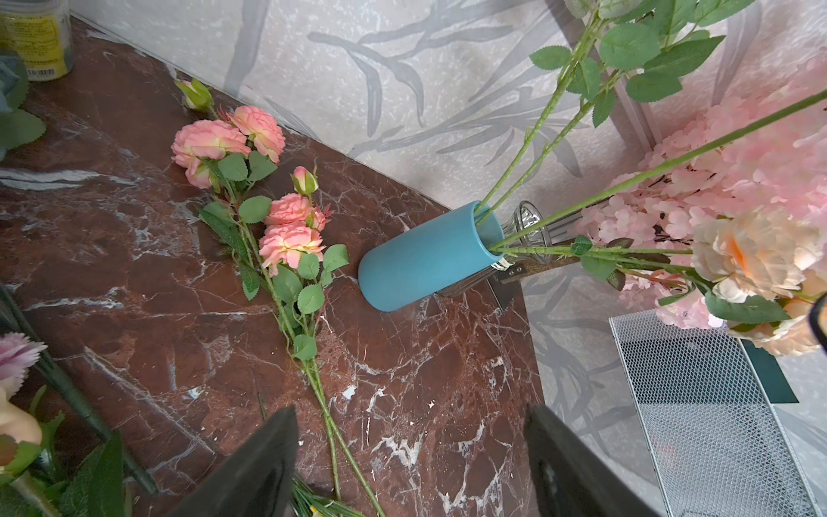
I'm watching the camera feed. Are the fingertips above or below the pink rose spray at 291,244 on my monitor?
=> Below.
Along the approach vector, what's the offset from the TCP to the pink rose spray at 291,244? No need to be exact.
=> 24 centimeters forward.
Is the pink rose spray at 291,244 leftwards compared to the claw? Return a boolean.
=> true
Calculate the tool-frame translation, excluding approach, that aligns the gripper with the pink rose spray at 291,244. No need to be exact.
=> 14 centimeters left, 5 centimeters down.
